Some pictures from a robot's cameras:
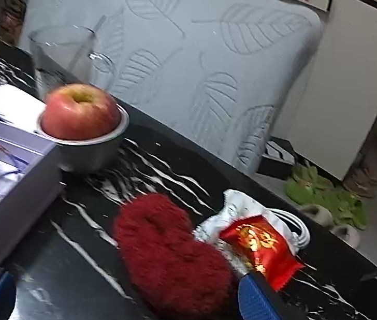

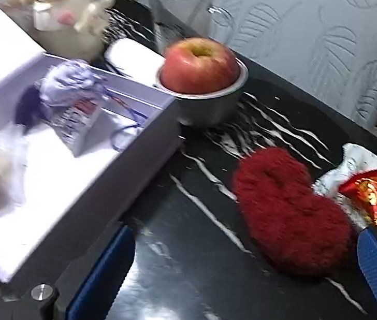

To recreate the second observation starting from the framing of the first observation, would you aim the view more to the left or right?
Left
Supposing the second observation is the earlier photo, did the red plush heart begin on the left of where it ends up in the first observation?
No
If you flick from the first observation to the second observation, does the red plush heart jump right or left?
Right
